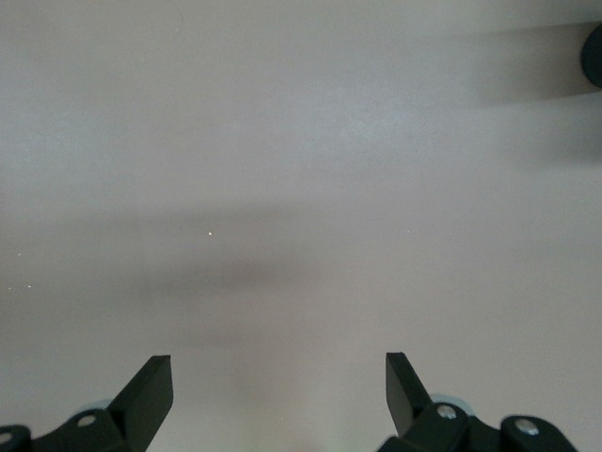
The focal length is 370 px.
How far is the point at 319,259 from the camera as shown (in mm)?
577

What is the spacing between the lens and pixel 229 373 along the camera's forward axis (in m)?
0.613

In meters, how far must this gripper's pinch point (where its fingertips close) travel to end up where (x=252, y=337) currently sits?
0.460

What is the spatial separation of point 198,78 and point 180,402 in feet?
1.743

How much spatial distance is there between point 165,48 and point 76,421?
1.773 ft

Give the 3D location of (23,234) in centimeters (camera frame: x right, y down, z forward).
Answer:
(-44.5, 1.2, 57.4)

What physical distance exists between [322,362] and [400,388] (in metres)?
0.508

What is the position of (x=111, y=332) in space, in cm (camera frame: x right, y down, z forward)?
(-32.0, 17.6, 60.3)

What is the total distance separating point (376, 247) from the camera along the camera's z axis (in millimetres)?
572

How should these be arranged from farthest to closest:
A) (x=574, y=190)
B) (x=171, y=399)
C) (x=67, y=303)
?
(x=67, y=303)
(x=574, y=190)
(x=171, y=399)

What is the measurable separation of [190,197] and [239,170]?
87 millimetres

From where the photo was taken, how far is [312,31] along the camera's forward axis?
51.7cm

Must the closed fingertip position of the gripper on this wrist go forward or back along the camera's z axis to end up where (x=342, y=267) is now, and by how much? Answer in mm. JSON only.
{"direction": "forward", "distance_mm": 415}

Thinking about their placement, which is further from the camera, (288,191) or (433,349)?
(433,349)

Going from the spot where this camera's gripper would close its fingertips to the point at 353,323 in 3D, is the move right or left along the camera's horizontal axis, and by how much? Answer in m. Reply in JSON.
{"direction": "right", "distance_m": 0.092}

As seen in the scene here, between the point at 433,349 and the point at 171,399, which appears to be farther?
the point at 433,349

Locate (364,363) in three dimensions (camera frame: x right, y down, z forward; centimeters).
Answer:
(10.2, 22.8, 60.8)

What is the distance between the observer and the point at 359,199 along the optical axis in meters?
0.559

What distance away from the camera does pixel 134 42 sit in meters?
0.522

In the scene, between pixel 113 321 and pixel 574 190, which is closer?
pixel 574 190

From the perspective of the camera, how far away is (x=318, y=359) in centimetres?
60.7

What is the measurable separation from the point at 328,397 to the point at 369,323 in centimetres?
15.1

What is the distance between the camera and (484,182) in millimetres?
552

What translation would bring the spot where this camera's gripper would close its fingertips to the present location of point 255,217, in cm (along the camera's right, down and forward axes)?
(-6.4, -7.6, 40.2)

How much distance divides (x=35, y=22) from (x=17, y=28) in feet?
0.092

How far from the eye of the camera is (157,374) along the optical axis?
0.135 meters

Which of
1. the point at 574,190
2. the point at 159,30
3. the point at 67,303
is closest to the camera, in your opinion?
the point at 159,30
